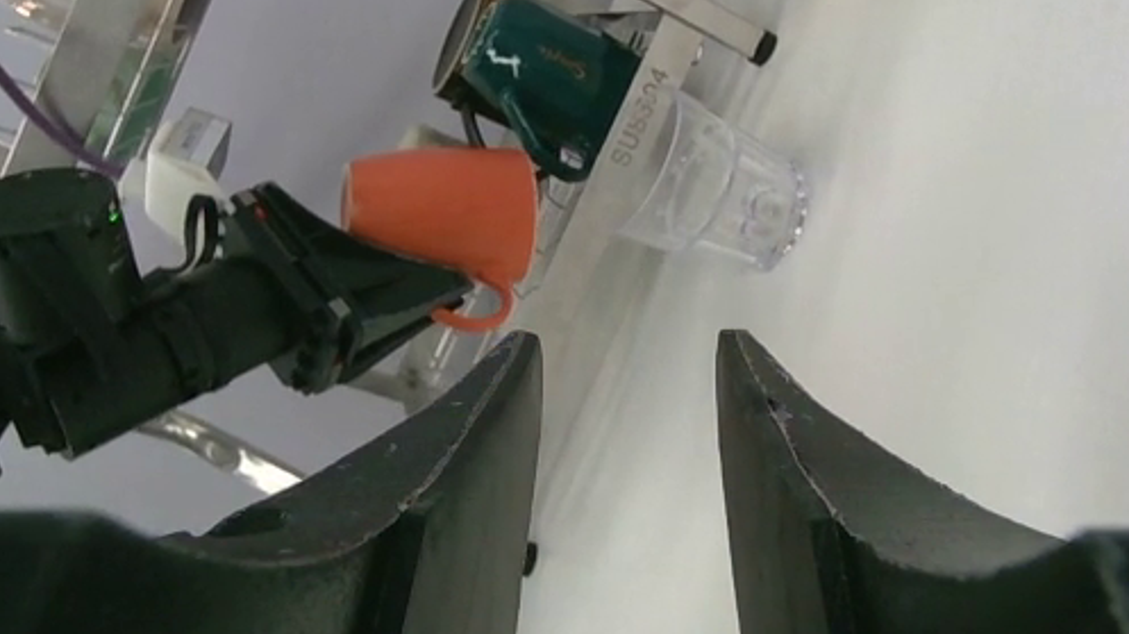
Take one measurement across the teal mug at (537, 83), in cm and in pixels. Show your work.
True size: about 8.6 cm
Endpoints: (513, 133), (571, 17)
Size in pixels = sqrt((571 - 513)^2 + (133 - 17)^2) = 130 px
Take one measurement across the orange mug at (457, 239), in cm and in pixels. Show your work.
True size: about 9.4 cm
Endpoints: (364, 239), (534, 239)
Size in pixels = 534 - 364 = 170 px
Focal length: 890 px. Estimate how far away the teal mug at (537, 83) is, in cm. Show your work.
Depth = focal length * true size / size in pixels = 890 * 8.6 / 130 = 58.9 cm
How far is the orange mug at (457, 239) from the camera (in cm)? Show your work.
Depth = focal length * true size / size in pixels = 890 * 9.4 / 170 = 49.2 cm
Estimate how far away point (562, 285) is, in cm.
55.7
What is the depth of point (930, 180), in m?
0.391
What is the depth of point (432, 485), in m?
0.082
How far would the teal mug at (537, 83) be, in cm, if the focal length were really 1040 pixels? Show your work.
Depth = focal length * true size / size in pixels = 1040 * 8.6 / 130 = 68.8 cm
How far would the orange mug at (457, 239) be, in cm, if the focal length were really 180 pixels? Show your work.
Depth = focal length * true size / size in pixels = 180 * 9.4 / 170 = 10.0 cm
